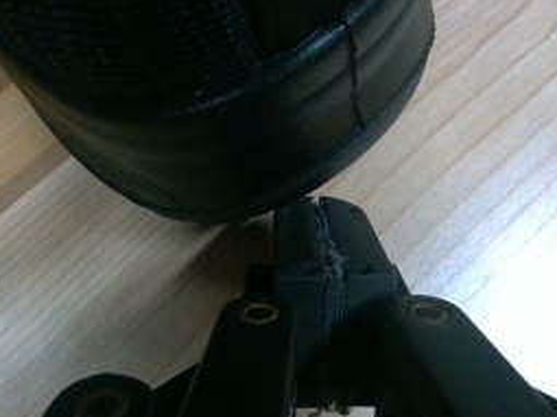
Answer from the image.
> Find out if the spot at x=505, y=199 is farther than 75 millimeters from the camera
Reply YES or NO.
YES
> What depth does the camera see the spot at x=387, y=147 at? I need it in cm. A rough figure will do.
Around 12 centimeters.
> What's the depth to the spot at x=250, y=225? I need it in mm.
Close to 121 millimeters.
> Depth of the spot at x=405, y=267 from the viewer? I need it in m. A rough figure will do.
Close to 0.12 meters.
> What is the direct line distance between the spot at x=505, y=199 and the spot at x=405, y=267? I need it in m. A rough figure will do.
They're about 0.03 meters apart.
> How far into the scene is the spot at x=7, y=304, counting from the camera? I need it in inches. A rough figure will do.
Roughly 5 inches from the viewpoint.
